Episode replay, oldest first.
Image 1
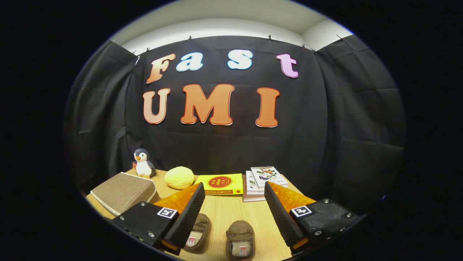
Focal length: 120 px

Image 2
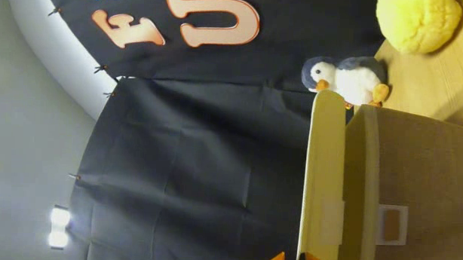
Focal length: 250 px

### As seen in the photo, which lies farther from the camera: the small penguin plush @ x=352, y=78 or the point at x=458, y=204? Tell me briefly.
The small penguin plush @ x=352, y=78 is further away.

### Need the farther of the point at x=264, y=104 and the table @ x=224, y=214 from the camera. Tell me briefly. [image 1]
It would be the point at x=264, y=104.

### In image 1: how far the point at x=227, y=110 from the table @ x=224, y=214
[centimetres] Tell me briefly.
roughly 70.7 cm

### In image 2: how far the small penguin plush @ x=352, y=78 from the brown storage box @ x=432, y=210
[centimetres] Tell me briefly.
Around 47.3 cm, point to point.

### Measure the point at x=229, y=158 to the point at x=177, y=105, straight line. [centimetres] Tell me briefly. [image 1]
The distance is about 59.7 cm.

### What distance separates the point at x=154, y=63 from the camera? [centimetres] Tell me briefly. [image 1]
Estimated at 76.2 cm.

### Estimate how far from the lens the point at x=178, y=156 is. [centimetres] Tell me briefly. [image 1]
It's roughly 83.8 cm from the lens.

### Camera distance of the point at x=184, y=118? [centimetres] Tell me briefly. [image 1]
Depth: 81.1 cm.

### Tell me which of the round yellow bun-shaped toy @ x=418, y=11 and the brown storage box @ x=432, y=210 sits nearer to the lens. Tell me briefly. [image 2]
The nearer one is the brown storage box.

